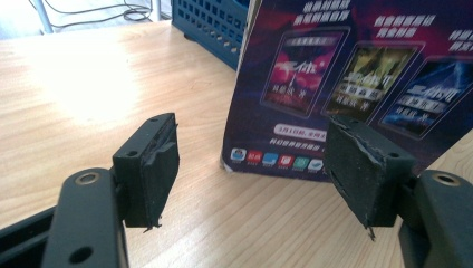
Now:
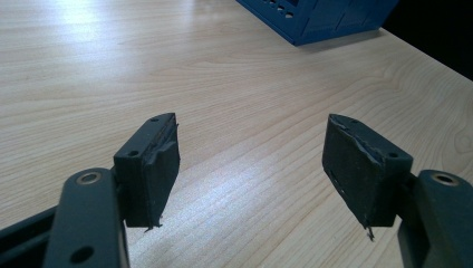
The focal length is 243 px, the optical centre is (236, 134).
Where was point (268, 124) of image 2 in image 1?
[238, 191]
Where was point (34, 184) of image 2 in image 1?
out of view
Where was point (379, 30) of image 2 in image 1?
hidden
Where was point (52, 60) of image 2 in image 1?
[19, 150]
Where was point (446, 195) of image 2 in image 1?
on the gripper
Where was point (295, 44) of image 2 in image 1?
hidden
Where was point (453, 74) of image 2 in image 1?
hidden
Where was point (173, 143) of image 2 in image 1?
on the gripper
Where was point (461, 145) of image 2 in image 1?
hidden
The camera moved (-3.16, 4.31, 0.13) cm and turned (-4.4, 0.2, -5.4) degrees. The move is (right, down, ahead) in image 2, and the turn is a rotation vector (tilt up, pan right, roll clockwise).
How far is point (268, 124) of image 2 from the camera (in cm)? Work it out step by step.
Same point in image 1: (238, 191)
Lens distortion: small
Without the rotation = (238, 191) rotated by (4.4, -0.2, 5.4) degrees = (233, 172)
Disparity in y = 172 - 124 = 48 px
Pixels from centre = 172 - 134 = 38 px
Depth = (focal length * move down - pixels from centre * move ahead) / disparity = (243 * 4.31 - 38 * 0.13) / 48 = (1047.33 - 4.94) / 48 = 1042.39 / 48 = 21.7 cm
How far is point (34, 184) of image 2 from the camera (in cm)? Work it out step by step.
Same point in image 1: out of view, so can't triangulate
Depth by eye: about 14.0 cm
